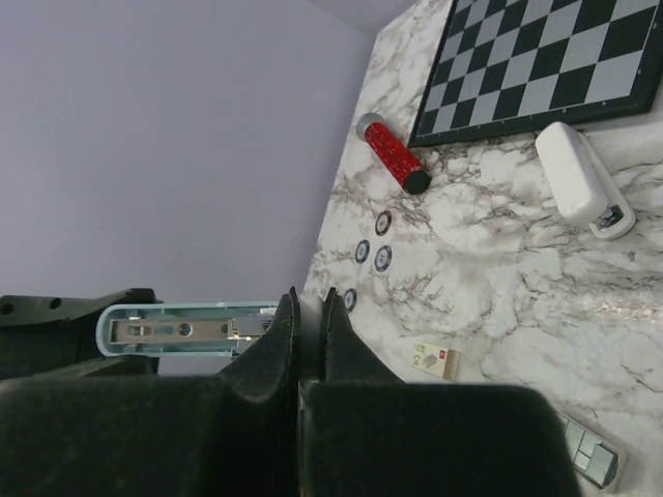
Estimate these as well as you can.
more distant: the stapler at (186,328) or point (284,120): Point (284,120)
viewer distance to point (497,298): 39.1 centimetres
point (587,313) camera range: 30.8 centimetres
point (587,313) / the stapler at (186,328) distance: 28.8 centimetres
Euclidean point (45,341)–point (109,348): 8.4 centimetres
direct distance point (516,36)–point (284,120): 50.3 centimetres
